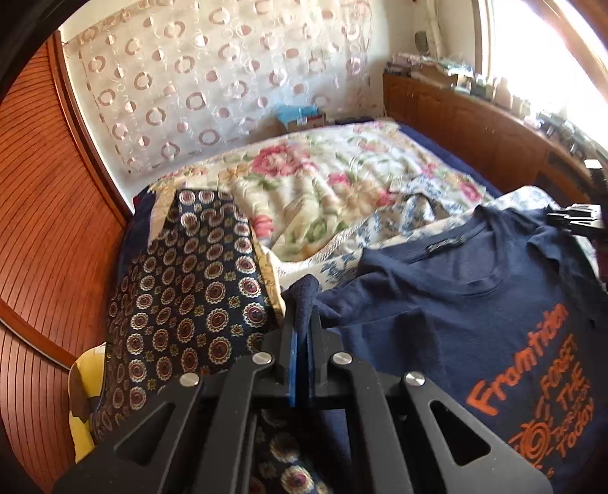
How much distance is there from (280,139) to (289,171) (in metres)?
0.335

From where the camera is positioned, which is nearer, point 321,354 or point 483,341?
point 321,354

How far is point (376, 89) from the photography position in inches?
63.34

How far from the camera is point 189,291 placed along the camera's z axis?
0.142 meters

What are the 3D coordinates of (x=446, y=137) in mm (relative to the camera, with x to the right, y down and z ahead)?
(1033, -827, 1296)

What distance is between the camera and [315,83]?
1466 millimetres

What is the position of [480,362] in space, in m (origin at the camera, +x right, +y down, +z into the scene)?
(0.154, 0.095, 0.142)

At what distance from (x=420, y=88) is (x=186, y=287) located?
6.370ft

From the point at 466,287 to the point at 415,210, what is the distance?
43.3 cm

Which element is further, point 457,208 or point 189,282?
point 457,208

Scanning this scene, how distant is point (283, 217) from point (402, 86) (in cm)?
169.2

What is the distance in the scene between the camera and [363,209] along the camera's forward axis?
67.9 centimetres

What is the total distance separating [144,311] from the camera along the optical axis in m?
0.142

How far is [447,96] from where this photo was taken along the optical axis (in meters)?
1.088

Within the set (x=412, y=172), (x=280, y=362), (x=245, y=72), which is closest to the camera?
(x=280, y=362)

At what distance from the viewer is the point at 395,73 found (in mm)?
1417

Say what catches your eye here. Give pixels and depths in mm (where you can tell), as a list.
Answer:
- bunched sleeve (306, 293)
- navy medallion-print fabric (182, 296): 141 mm
- navy T-shirt (475, 304): 178 mm
- slatted wooden door (46, 228)

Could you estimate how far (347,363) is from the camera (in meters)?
0.070
